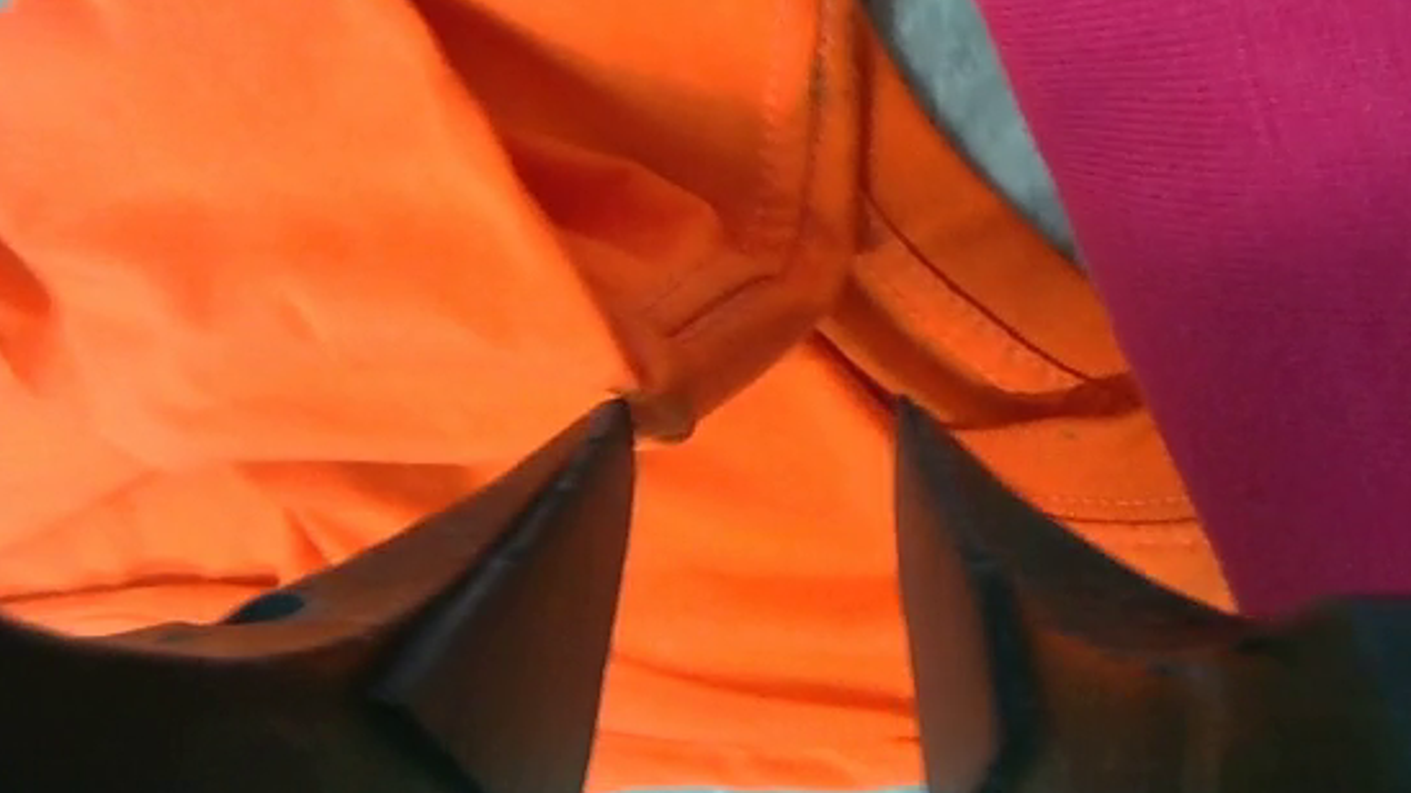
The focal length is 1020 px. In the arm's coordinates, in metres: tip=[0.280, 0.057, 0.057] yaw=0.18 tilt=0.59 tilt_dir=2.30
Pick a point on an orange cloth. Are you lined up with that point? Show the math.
Orange cloth: pixel (469, 114)
Where the gripper would land: (836, 332)
Gap right in the picture ~ -0.052 m
Gap up in the picture ~ 0.041 m
Picture right, in the arm's axes = (cos(yaw), sin(yaw)) = (cos(0.18), sin(0.18)) = (0.984, 0.179)
Picture up, in the arm's axes = (-sin(yaw), cos(yaw)) = (-0.179, 0.984)
Move = gap right * picture right + gap up * picture up = -0.052 * (0.984, 0.179) + 0.041 * (-0.179, 0.984) = (-0.059, 0.031) m
New position = tip + move = (0.280, 0.057) + (-0.059, 0.031) = (0.221, 0.088) m
Length of the move = sqrt((-0.059)**2 + 0.031**2) = 0.067 m
Lined up (within 0.02 m)? 0.067 >= 0.02, so no
